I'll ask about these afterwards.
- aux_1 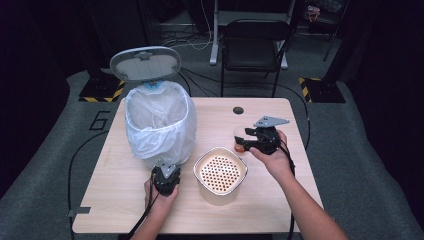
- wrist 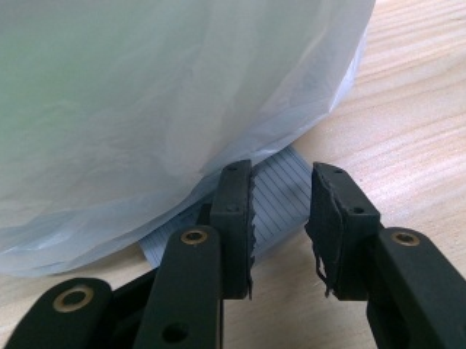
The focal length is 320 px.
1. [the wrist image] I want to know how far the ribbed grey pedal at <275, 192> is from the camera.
0.117m.
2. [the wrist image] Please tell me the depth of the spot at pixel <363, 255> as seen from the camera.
0.071m.
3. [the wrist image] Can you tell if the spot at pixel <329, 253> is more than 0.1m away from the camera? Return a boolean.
False
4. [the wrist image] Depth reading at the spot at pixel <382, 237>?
0.064m.
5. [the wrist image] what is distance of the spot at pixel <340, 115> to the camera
0.149m.
